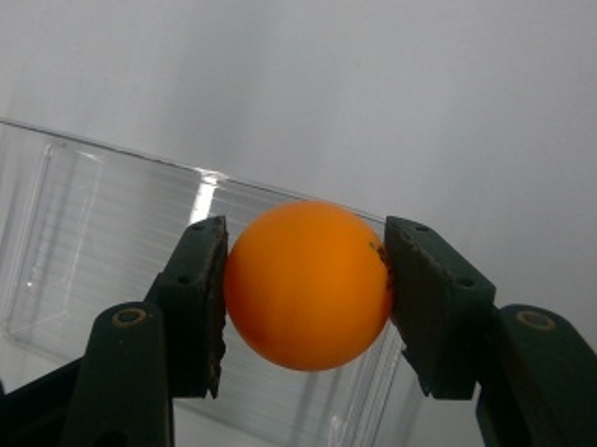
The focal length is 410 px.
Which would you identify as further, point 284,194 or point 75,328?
point 75,328

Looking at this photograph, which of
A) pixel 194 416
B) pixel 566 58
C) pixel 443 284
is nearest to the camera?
pixel 443 284

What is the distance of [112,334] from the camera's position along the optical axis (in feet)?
0.187

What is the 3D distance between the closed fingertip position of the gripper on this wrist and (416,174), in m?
0.156

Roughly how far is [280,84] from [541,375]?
0.236 m

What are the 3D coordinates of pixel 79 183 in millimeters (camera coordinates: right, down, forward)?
(-155, -28, 276)

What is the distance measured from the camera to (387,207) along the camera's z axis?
251mm

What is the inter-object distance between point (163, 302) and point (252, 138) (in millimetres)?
206

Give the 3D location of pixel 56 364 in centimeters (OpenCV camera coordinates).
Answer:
(-17.6, 10.3, 28.2)

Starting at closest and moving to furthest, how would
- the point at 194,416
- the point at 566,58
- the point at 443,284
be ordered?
the point at 443,284
the point at 566,58
the point at 194,416

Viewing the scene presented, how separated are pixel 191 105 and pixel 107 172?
0.248 ft

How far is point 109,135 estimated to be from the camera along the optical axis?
0.274 meters

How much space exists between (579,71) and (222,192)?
0.218 meters

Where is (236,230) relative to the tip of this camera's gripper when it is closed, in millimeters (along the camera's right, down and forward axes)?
(-43, -3, 148)

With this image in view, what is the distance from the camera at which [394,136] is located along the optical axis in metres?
0.250

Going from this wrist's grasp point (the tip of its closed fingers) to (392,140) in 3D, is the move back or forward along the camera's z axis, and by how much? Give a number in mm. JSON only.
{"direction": "forward", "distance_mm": 136}

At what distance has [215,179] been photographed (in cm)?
26.4

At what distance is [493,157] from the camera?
243 millimetres

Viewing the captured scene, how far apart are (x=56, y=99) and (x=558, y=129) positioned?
1.067ft

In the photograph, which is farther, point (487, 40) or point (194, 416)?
point (194, 416)

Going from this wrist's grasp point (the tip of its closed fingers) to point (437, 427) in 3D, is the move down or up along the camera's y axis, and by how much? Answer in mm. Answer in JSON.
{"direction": "down", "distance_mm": 116}

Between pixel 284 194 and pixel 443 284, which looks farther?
pixel 284 194

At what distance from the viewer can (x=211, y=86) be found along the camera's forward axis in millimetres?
263

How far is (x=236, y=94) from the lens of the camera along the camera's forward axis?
0.262 meters

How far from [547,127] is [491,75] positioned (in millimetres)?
43

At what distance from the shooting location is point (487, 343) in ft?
0.217

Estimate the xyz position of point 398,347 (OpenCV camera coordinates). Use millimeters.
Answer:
(60, 76, 251)
